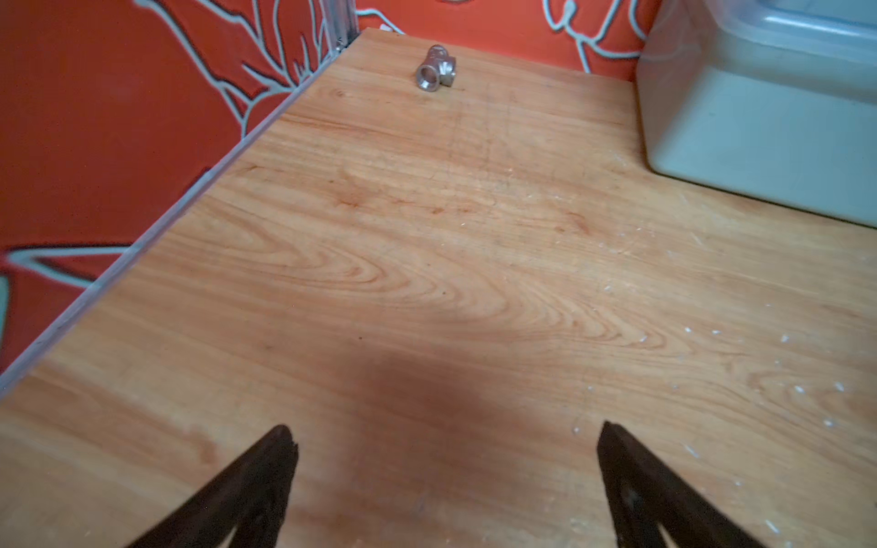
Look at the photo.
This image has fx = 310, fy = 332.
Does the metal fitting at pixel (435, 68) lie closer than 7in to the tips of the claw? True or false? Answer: false
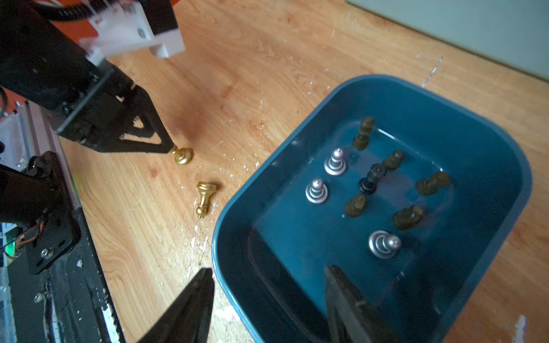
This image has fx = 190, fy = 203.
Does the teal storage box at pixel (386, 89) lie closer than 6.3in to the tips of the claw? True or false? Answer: false
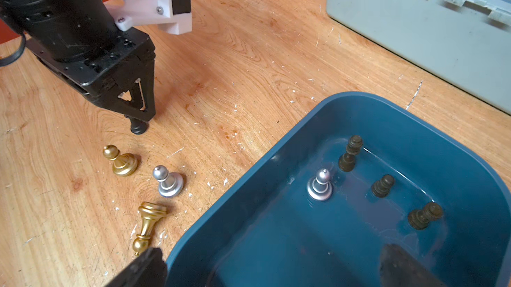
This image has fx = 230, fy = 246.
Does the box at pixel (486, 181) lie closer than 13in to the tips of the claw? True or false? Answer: true
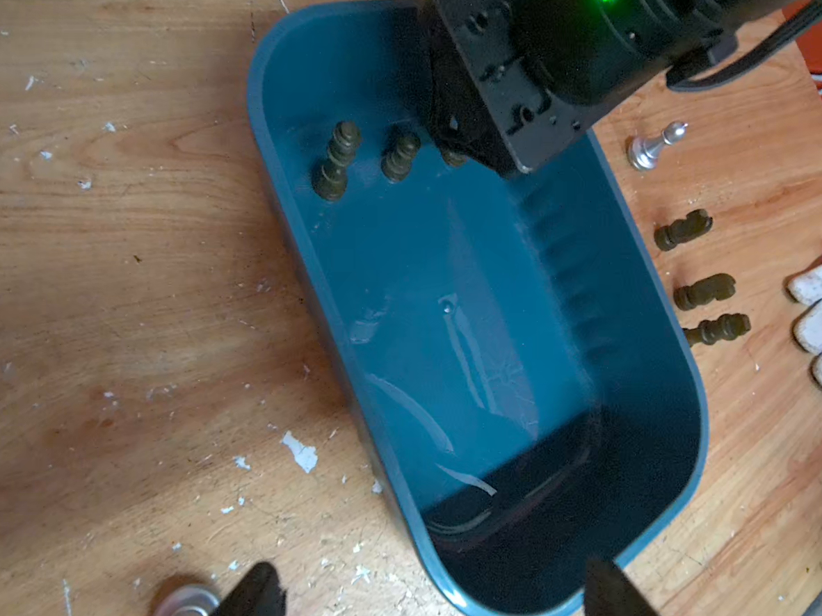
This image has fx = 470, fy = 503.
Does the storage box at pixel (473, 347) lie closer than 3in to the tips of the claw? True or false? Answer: false
